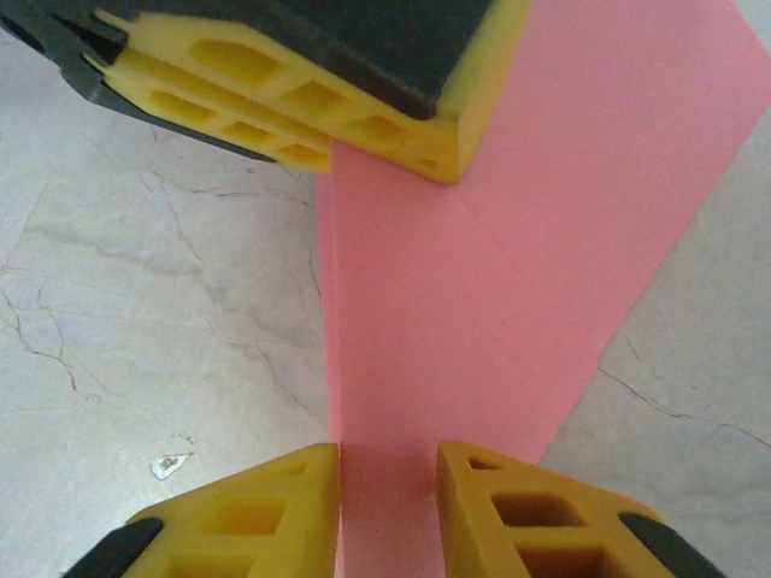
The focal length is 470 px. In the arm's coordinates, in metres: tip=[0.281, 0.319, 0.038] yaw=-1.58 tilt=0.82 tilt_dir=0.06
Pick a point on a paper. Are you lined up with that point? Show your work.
Paper: pixel (482, 301)
Spot straight below the gripper: (390, 469)
Offset right in the picture ~ 0.022 m
Offset up in the picture ~ 0.037 m
Picture right, in the arm's axes = (cos(yaw), sin(yaw)) = (cos(-1.58), sin(-1.58)) = (-0.009, -1.000)
Picture up, in the arm's axes = (-sin(yaw), cos(yaw)) = (1.000, -0.009)
Move = offset right * picture right + offset up * picture up = 0.022 * (-0.009, -1.000) + 0.037 * (1.000, -0.009) = (0.037, -0.022) m
Goal = tip + move = (0.281, 0.319) + (0.037, -0.022) = (0.318, 0.297) m
Distance to move = sqrt(0.037**2 + (-0.022)**2) = 0.043 m
Lined up (within 0.02 m)? 0.043 >= 0.02, so no
